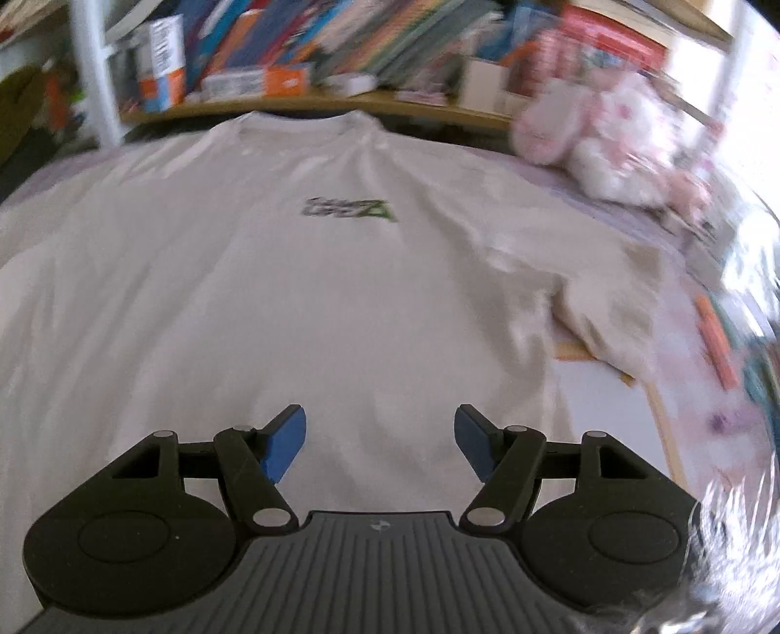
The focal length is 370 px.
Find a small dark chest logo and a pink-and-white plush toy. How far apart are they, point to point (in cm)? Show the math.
Small dark chest logo: pixel (349, 208), depth: about 28.9 cm
Pink-and-white plush toy: pixel (605, 147), depth: about 32.4 cm
Gap in the image plane: about 30.6 cm
Depth gap = 32.4 - 28.9 = 3.5 cm
Straight-line distance = sqrt(gap in the image plane^2 + depth gap^2) = sqrt(30.6^2 + 3.5^2) = 30.8 cm
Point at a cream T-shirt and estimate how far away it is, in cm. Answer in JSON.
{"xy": [302, 303], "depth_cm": 22.2}
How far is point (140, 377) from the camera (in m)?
0.18
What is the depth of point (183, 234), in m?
0.26
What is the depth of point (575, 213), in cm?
33.7
